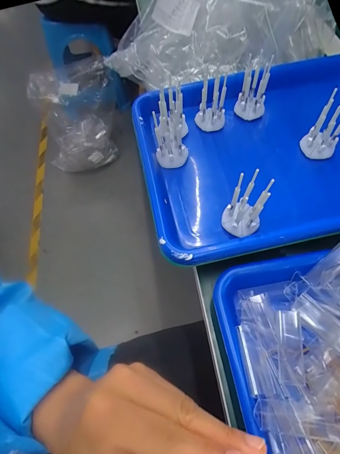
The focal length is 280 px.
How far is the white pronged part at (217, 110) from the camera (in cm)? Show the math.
Endpoints: (218, 75), (215, 131)
Physical size ≈ 7.1 cm
Size in pixels = √((218 - 215)² + (131 - 75)²) = 56 px
Depth = focal length × physical size / size in pixels = 280 × 7.1 / 56 = 35.5 cm
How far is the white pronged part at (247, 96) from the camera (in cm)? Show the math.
Endpoints: (257, 59), (247, 120)
Physical size ≈ 7.9 cm
Size in pixels = √((257 - 247)² + (120 - 59)²) = 62 px
Depth = focal length × physical size / size in pixels = 280 × 7.9 / 62 = 35.7 cm
